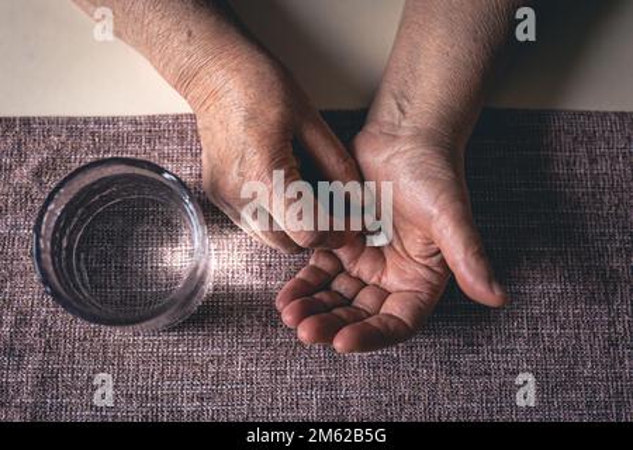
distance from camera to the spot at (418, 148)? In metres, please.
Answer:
About 0.460 metres.
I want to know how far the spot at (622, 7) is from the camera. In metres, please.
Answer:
About 0.504 metres.
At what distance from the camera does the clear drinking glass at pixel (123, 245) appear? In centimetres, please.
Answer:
About 46.7 centimetres.
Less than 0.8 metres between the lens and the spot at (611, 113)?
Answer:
Yes.
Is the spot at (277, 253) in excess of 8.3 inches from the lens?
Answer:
Yes.
